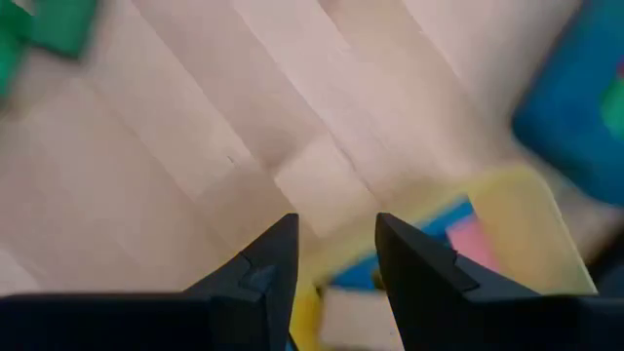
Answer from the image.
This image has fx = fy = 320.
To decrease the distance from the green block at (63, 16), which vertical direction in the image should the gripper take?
up
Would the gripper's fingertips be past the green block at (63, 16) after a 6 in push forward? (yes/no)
yes
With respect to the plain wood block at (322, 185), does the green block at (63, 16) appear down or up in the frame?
up
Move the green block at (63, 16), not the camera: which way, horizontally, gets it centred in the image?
right
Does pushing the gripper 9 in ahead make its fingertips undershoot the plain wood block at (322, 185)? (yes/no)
no
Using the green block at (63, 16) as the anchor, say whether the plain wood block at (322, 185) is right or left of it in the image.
right
